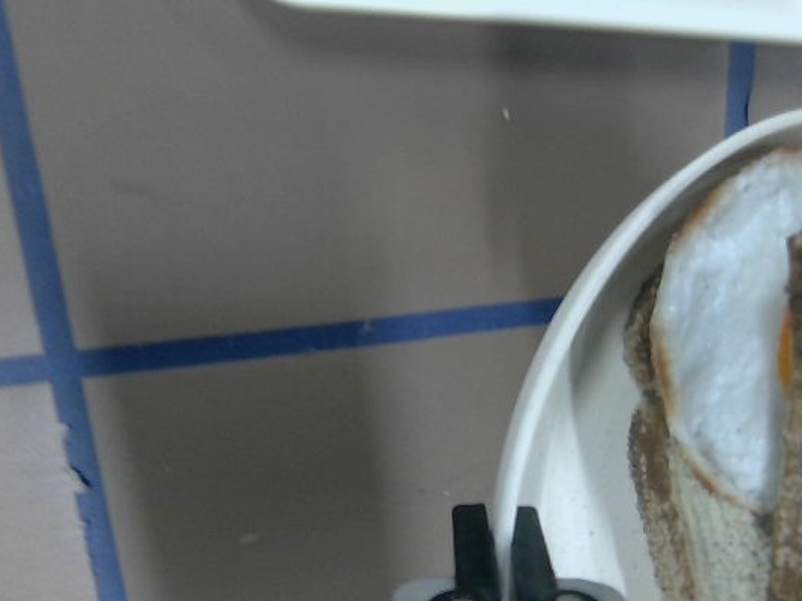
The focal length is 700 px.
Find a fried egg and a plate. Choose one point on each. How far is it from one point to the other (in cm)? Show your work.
Fried egg: at (720, 352), depth ≈ 17.0 cm
Plate: at (565, 445), depth ≈ 18.4 cm
Gap across the image ≈ 4.3 cm
Depth gap = 18.4 - 17.0 = 1.4 cm
Straight-line distance = √(gap across the image² + depth gap²) = √(4.3² + 1.4²) = 4.5 cm
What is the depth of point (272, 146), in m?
0.225
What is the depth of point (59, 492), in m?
0.241
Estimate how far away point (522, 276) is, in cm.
25.3
